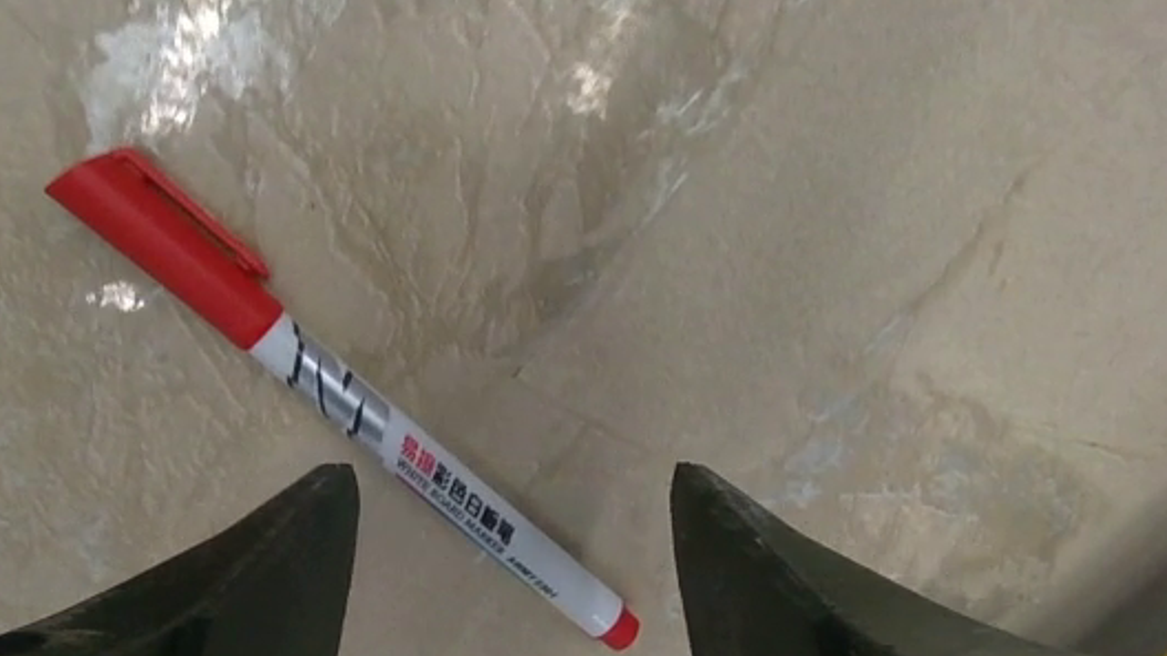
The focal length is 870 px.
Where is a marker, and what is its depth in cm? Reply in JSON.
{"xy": [120, 195], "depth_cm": 14.3}
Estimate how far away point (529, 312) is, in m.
0.17
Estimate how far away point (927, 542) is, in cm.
19.5
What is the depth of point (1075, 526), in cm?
19.7
